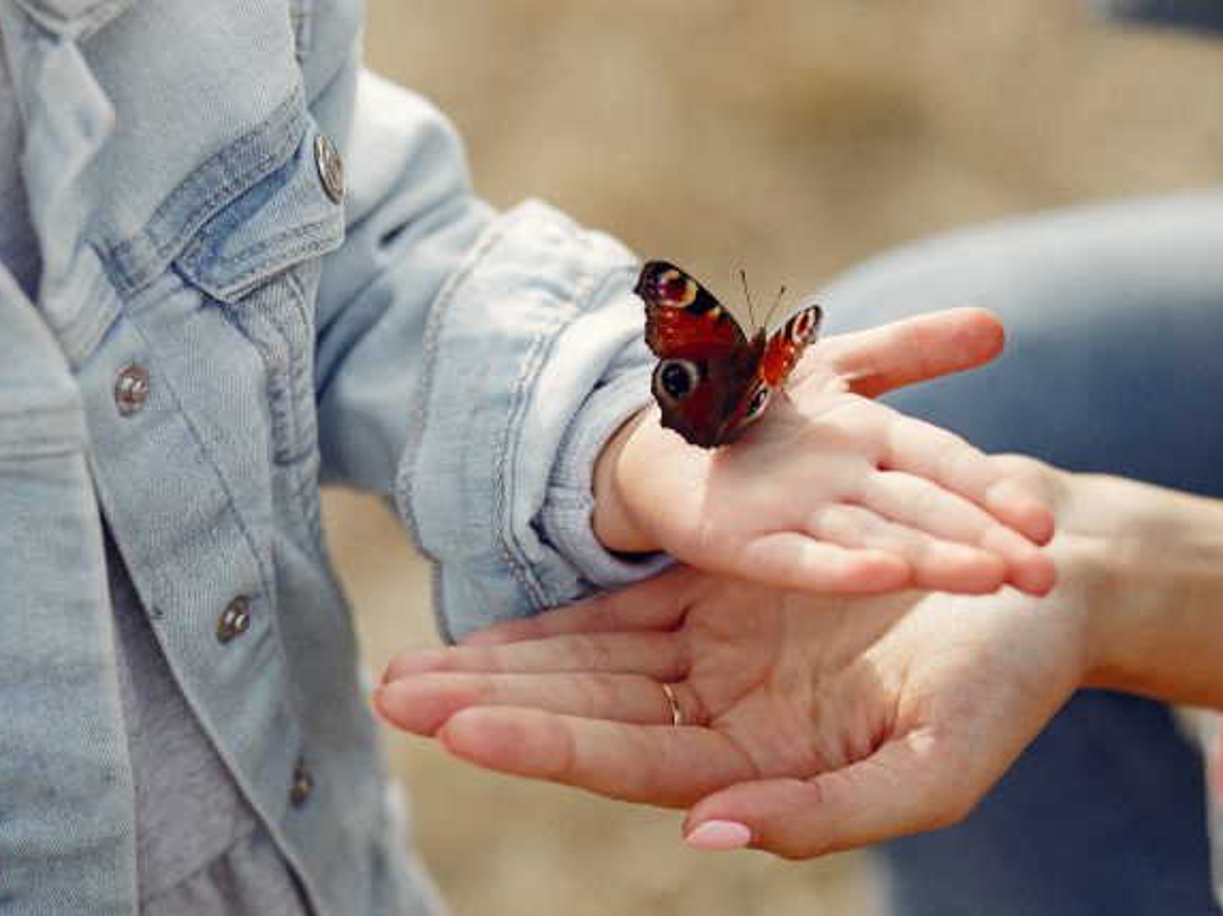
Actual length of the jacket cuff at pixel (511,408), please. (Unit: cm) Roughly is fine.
Around 10 cm, longest side.

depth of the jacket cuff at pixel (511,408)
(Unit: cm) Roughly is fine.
Somewhere near 57 cm.

